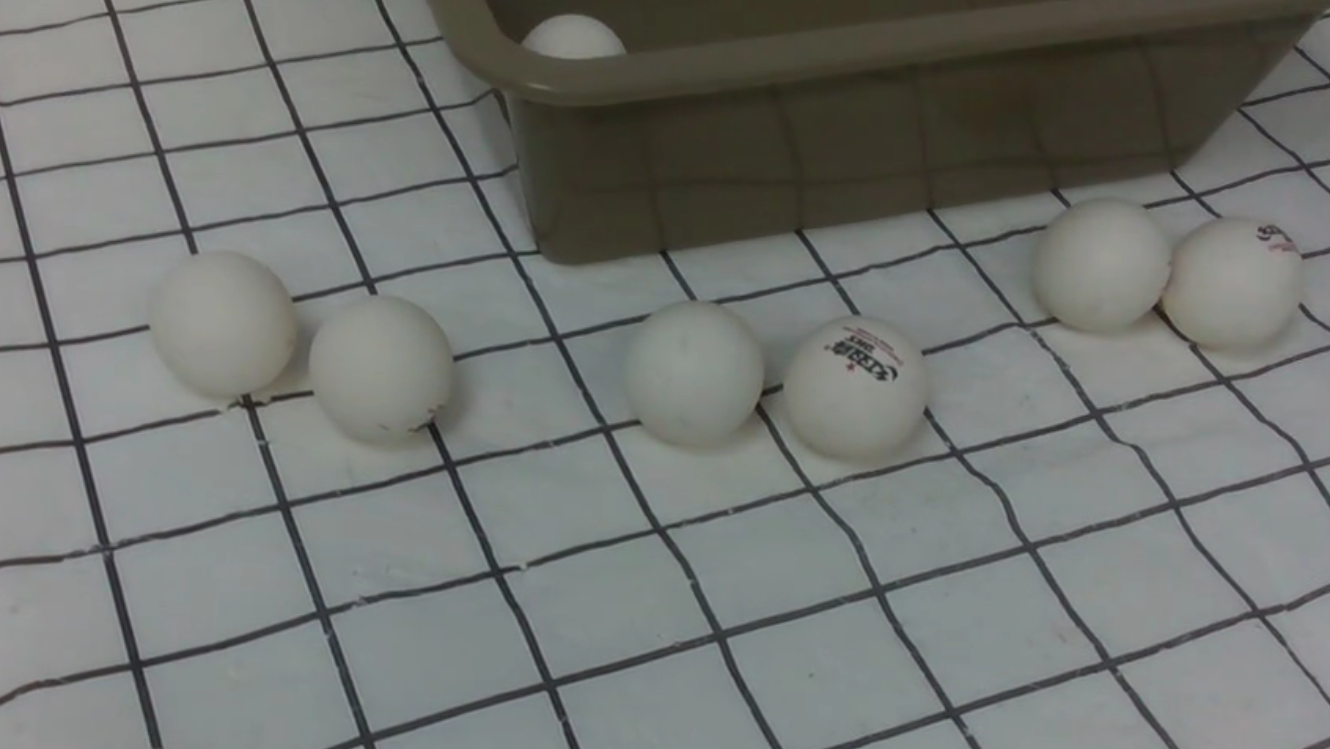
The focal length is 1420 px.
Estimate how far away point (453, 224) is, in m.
0.471
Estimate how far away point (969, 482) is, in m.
0.421
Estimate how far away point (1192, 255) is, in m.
0.452
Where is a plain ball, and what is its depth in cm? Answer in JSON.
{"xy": [224, 320], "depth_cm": 39.6}
